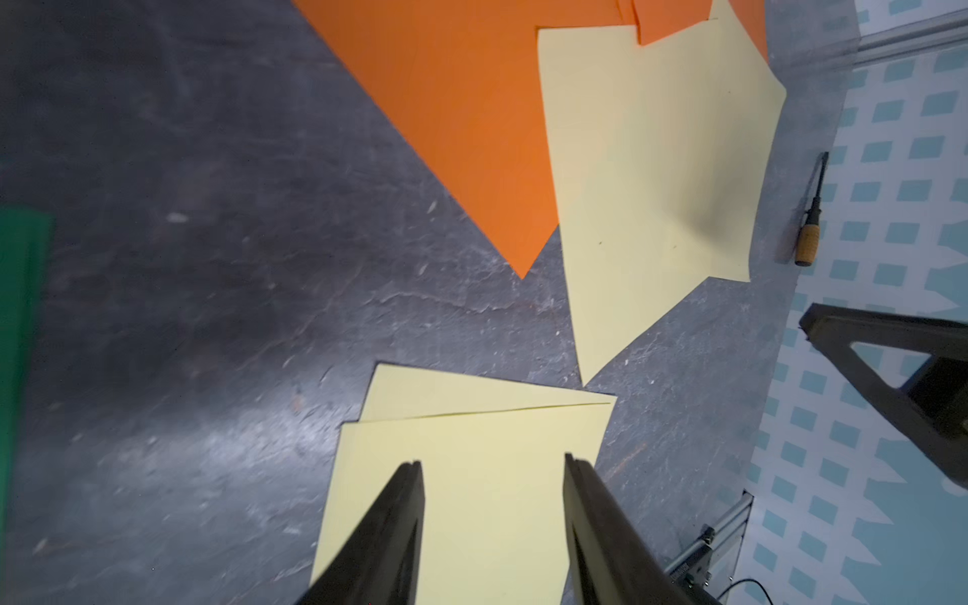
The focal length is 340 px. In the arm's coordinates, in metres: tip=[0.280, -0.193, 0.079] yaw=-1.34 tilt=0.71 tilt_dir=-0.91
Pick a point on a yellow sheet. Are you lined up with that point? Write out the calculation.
Yellow sheet: pixel (663, 114)
Spot straight below the gripper: (395, 393)
Gap right in the picture ≈ 0.194 m
Gap up in the picture ≈ 0.134 m
Picture right, in the arm's axes = (cos(yaw), sin(yaw)) = (cos(-1.34), sin(-1.34)) = (0.229, -0.973)
Picture up, in the arm's axes = (-sin(yaw), cos(yaw)) = (0.973, 0.229)
Move = gap right · picture right + gap up · picture up = 0.194 · (0.229, -0.973) + 0.134 · (0.973, 0.229) = (0.175, -0.158) m
Goal = tip + move = (0.280, -0.193) + (0.175, -0.158) = (0.455, -0.351) m
Distance to move = √(0.175² + (-0.158)²) = 0.236 m
Lined up (within 0.02 m)? 0.236 ≥ 0.02, so no
